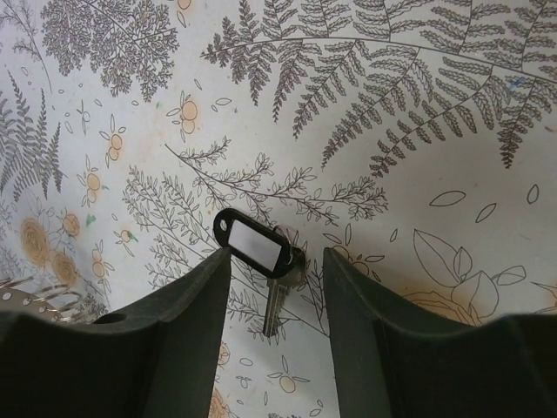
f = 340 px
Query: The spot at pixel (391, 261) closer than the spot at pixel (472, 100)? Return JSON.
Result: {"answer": false}
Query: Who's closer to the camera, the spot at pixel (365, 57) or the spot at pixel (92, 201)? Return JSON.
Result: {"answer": "spot at pixel (365, 57)"}
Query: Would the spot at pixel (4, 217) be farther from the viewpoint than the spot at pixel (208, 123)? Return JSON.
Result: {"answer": true}
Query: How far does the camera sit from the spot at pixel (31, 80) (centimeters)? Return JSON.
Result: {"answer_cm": 23.7}
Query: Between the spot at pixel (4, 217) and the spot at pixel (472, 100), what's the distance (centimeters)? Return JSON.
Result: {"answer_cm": 34.7}
